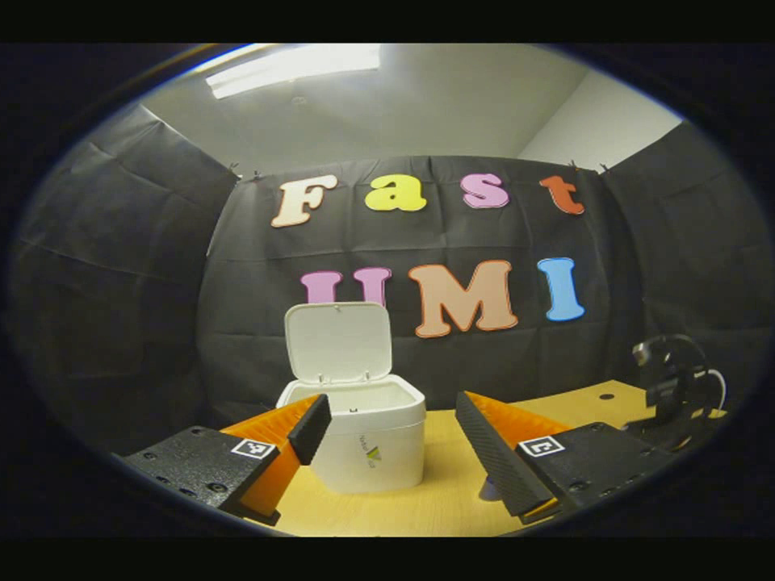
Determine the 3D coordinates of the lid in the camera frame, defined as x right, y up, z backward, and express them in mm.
(-100, -80, -448)
